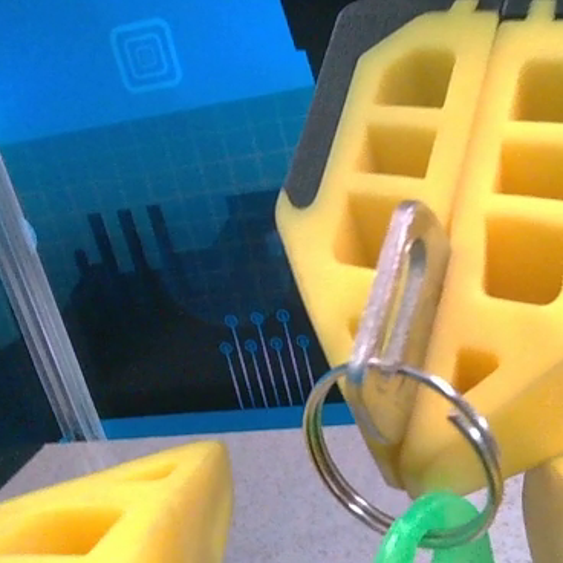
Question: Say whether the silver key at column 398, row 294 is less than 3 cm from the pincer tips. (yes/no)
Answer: No

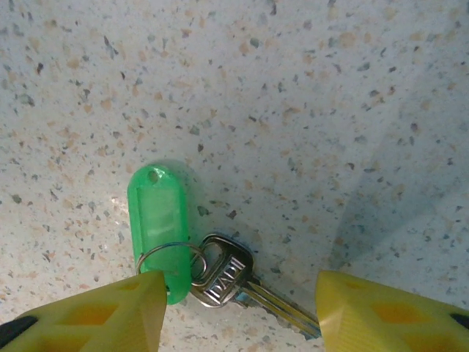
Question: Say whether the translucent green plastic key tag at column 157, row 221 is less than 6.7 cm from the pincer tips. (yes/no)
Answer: Yes

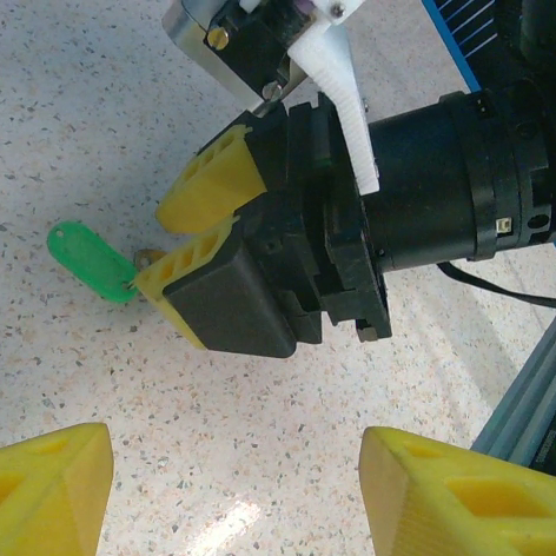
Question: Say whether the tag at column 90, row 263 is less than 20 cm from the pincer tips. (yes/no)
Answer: Yes

